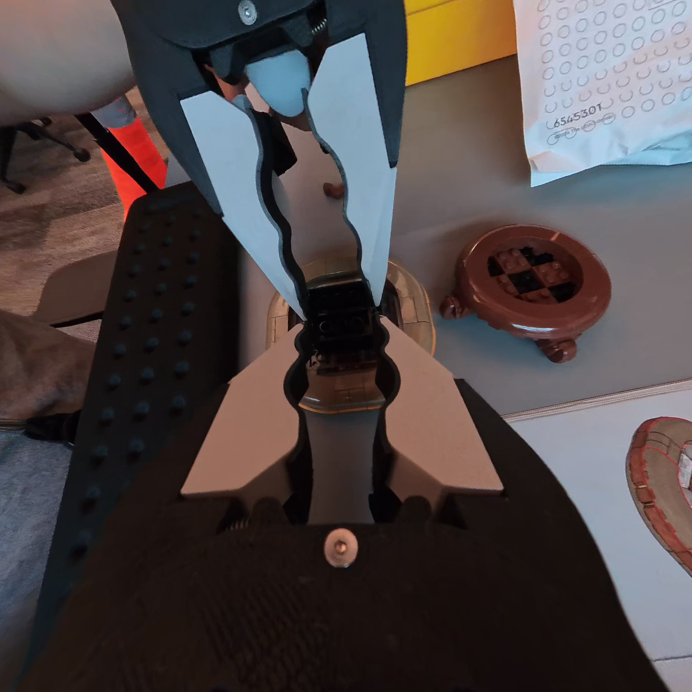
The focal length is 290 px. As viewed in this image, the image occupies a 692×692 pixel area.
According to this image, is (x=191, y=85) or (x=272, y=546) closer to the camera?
(x=272, y=546)

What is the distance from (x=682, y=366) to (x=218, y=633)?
22.3 cm

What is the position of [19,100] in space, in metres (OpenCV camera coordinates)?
(-0.251, -0.189, 0.223)

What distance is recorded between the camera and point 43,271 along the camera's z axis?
4.385 feet

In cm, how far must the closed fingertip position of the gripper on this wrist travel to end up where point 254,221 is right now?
6.2

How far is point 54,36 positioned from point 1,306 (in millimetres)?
1733

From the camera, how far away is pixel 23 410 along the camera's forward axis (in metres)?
0.197

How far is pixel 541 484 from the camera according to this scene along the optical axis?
6.4 centimetres

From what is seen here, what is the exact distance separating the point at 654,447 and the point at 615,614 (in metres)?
0.141

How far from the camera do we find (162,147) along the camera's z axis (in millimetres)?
1544

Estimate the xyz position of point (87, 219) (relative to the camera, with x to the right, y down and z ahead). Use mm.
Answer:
(-1265, -618, 1420)

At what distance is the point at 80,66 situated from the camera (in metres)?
0.205

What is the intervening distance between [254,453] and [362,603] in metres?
0.039

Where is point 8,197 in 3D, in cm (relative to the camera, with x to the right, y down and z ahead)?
(-186.8, -82.4, 160.9)

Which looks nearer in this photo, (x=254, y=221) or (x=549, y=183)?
(x=254, y=221)

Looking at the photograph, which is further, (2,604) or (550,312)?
(2,604)

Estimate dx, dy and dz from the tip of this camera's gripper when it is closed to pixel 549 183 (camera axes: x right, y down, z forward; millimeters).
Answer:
(146, -102, 53)

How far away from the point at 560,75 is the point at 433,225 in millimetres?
105

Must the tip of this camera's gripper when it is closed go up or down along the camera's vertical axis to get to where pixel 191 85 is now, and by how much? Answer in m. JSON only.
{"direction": "up", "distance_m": 0.081}

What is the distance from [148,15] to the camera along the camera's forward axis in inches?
3.69

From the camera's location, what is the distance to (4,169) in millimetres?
1631

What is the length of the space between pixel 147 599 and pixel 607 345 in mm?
214

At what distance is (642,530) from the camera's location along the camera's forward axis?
0.129 meters

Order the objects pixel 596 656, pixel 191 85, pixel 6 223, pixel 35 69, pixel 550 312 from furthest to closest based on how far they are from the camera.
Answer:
pixel 6 223, pixel 35 69, pixel 550 312, pixel 191 85, pixel 596 656

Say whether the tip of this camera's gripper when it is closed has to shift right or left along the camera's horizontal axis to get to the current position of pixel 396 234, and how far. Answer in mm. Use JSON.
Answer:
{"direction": "right", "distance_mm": 39}

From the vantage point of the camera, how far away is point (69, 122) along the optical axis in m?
1.777

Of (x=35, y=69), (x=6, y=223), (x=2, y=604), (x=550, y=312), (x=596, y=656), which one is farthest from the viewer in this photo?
(x=6, y=223)
